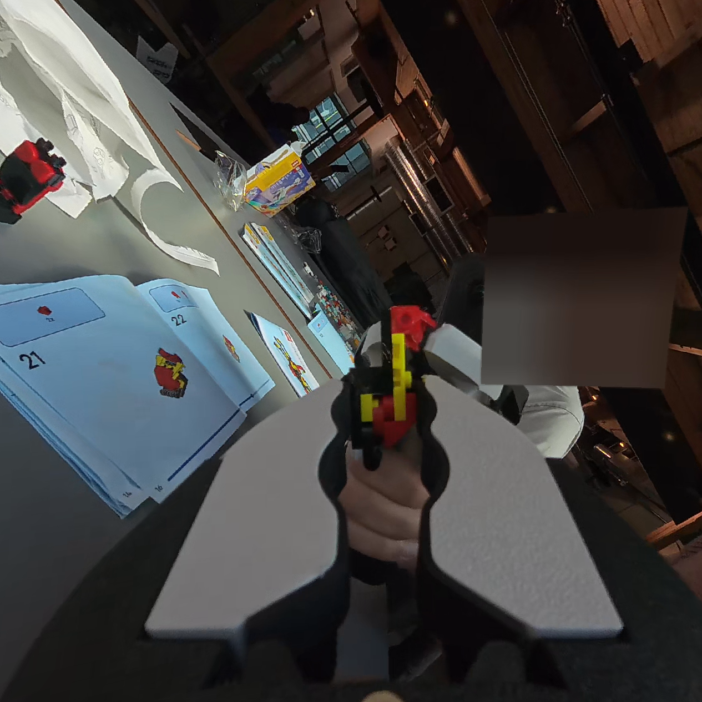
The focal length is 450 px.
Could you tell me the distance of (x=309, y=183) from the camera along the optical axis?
1.140m

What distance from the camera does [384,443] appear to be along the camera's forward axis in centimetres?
13.7

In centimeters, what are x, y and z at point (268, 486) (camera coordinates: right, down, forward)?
(-1.6, 2.7, 8.5)

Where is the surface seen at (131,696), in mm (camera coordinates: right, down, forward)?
(-27, 43, 52)

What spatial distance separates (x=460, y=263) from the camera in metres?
0.282

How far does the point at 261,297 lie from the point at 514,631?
0.569m

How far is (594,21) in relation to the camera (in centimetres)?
331.7

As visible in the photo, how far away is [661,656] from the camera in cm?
5.1

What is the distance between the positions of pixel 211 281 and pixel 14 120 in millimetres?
188

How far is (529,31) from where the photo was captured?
4705mm

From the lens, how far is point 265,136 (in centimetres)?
446.4

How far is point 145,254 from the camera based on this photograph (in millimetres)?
362

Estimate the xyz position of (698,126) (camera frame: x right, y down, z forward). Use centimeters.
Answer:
(260.8, -163.7, 339.5)

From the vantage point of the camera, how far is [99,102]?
13.59 inches

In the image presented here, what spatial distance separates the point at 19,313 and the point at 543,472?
204 mm
